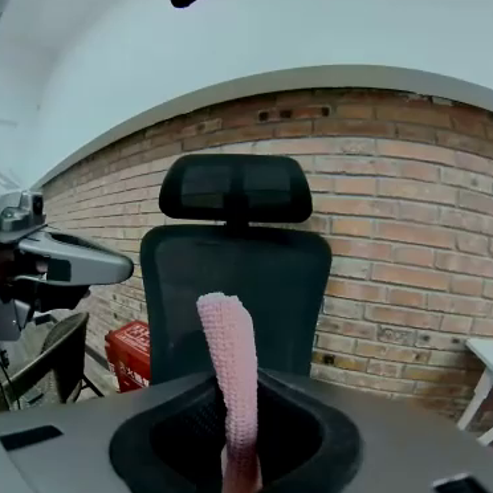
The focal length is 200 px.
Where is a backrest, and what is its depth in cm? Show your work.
Position in the image: (277, 269)
Opposite edges: (142, 271), (330, 259)
Apparent size = √((330 − 142)² + (271 − 259)²) = 188 px
True size ≈ 52.7 cm
Depth = focal length × true size ÷ apparent size = 200 × 52.7 ÷ 188 = 56.1 cm
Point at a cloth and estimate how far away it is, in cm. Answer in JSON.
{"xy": [241, 444], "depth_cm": 8.6}
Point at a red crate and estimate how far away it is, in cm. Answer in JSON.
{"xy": [126, 345], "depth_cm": 74.8}
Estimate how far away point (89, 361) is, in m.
1.33
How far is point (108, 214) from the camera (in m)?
0.98
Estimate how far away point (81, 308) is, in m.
1.30
